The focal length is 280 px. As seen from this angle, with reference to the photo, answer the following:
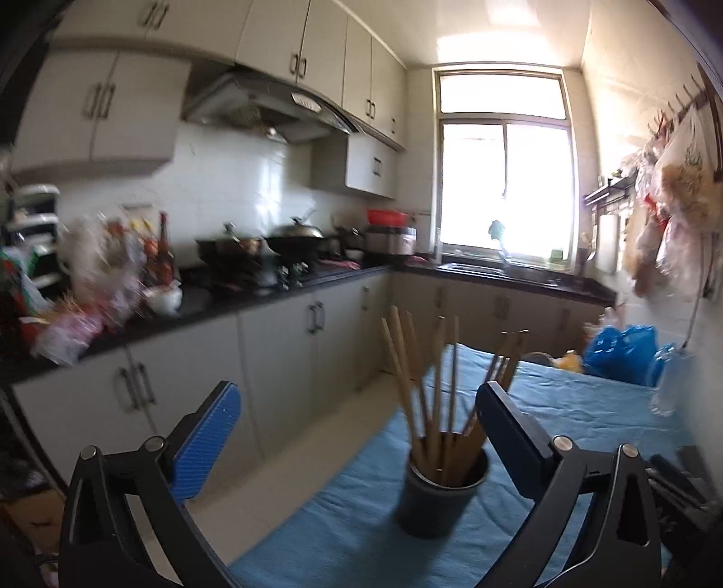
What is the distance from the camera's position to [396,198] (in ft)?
7.243

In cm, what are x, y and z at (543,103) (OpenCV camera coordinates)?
(149.0, -160.7, 142.7)

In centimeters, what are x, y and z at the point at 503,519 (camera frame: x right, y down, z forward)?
(16.8, 25.4, 21.6)

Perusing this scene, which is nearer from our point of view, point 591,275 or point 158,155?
point 158,155

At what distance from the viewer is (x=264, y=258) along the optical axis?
1517mm

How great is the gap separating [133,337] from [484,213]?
2.255 m

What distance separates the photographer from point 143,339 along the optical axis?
56.2 centimetres

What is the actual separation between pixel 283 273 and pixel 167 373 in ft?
2.180

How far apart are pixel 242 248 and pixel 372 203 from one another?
158.1 centimetres

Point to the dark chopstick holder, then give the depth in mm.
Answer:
(440, 493), 186 mm

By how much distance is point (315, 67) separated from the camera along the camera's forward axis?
3.345 ft

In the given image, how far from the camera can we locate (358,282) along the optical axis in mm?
1445

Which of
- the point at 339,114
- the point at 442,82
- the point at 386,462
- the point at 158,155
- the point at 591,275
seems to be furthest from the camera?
the point at 442,82

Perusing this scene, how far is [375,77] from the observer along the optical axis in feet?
4.789

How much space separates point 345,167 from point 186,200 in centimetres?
96.0

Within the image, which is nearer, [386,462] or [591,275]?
[386,462]

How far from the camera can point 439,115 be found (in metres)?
1.912

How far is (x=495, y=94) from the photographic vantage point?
5.327 feet
